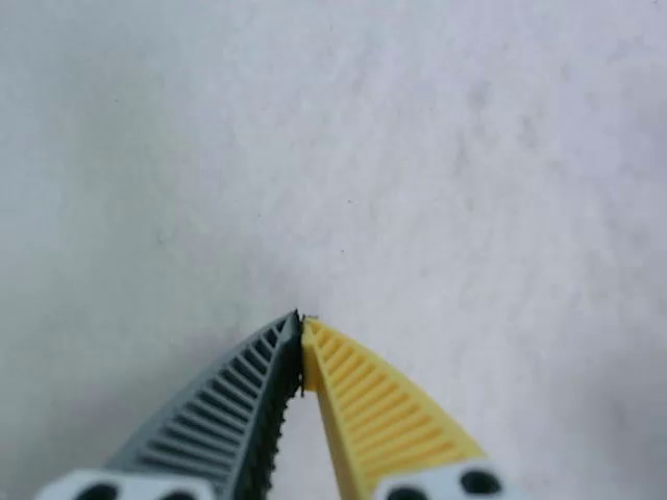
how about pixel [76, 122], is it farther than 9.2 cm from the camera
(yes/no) Yes
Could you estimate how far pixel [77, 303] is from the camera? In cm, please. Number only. 16.1
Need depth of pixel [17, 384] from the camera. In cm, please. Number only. 15.4
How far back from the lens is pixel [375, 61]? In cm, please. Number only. 17.4
